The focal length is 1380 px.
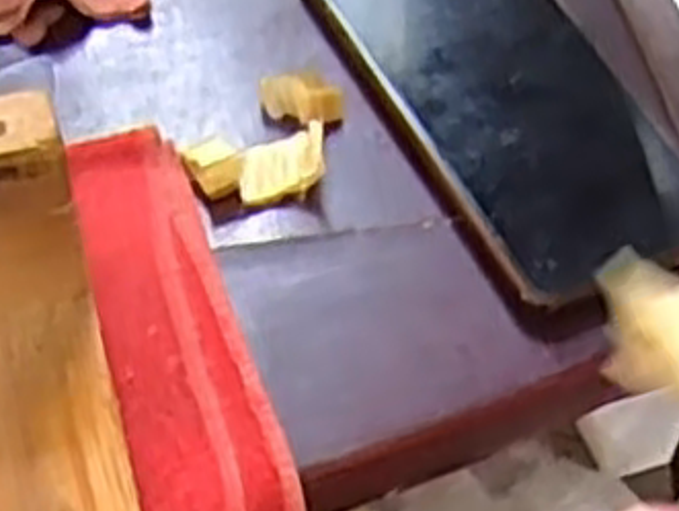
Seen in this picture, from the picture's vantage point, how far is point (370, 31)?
46.7cm

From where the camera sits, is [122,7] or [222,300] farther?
[122,7]

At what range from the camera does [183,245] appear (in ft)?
1.36

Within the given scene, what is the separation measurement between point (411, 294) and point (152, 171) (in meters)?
0.09

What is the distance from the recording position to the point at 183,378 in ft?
1.26

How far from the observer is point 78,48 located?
1.534 feet

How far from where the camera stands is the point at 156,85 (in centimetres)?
46.1

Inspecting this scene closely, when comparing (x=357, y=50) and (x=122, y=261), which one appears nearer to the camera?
(x=122, y=261)

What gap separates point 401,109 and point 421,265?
0.189 feet

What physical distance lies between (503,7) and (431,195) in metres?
0.08

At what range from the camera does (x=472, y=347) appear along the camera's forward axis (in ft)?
1.32

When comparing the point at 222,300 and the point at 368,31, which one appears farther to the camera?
the point at 368,31

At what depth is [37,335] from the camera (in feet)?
1.23

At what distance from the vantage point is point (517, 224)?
0.42m

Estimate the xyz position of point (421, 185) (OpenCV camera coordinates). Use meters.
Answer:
(0.026, -0.022, 0.436)

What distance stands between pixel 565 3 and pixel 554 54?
27mm

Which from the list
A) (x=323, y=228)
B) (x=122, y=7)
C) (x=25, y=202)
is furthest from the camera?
(x=122, y=7)

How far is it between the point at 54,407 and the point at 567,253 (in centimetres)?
15.7

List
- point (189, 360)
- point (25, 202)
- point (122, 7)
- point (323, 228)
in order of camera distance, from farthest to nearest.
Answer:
point (122, 7) → point (323, 228) → point (189, 360) → point (25, 202)

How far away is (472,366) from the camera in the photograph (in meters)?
0.40

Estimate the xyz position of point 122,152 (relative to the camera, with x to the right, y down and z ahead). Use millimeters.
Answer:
(-67, -32, 430)

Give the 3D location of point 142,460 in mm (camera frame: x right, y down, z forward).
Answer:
(-53, 56, 373)
